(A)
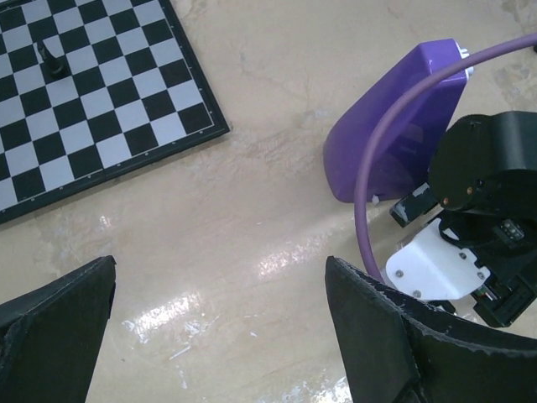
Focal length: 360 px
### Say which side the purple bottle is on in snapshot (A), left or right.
right

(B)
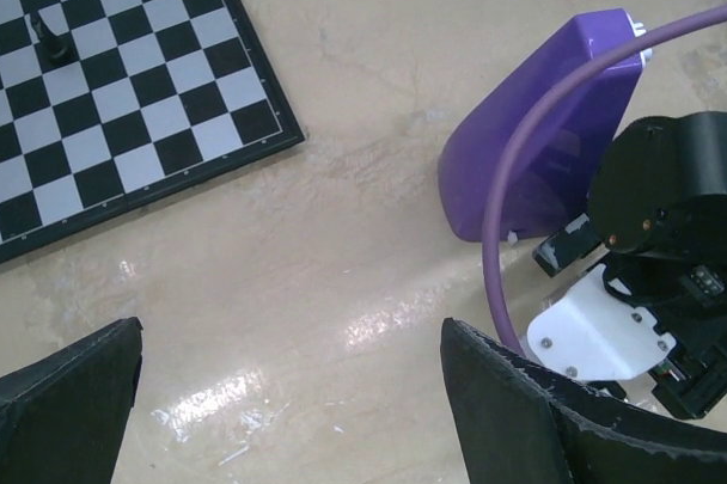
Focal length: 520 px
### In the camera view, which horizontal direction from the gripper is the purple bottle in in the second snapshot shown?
right

